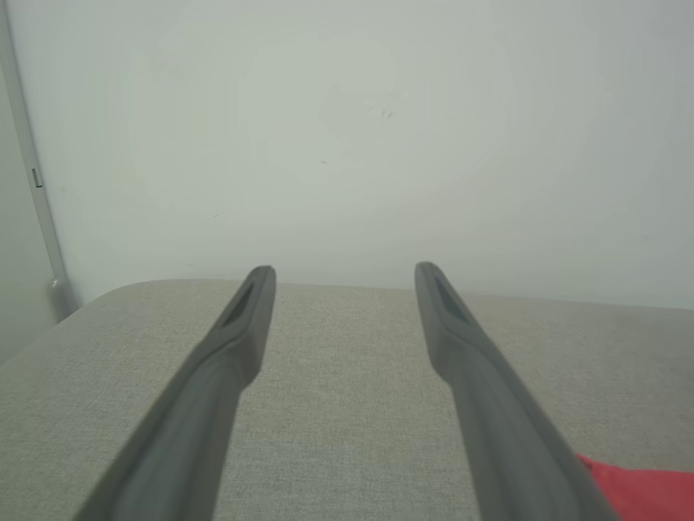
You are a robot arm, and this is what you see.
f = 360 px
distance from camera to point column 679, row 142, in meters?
~0.602 m
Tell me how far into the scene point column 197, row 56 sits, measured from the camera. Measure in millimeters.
~594 mm
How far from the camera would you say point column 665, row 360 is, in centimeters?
~38.7 cm
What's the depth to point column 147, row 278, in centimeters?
~77.7 cm
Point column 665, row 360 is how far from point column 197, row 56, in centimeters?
~80.6 cm
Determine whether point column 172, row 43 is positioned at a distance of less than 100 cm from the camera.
Yep
